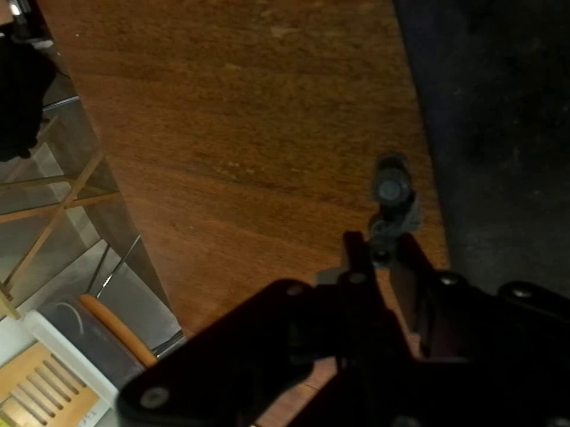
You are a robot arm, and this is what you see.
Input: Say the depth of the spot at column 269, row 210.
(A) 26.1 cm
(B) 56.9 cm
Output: (A)
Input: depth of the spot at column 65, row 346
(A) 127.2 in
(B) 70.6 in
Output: (B)
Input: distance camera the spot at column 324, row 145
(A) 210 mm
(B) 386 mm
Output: (A)
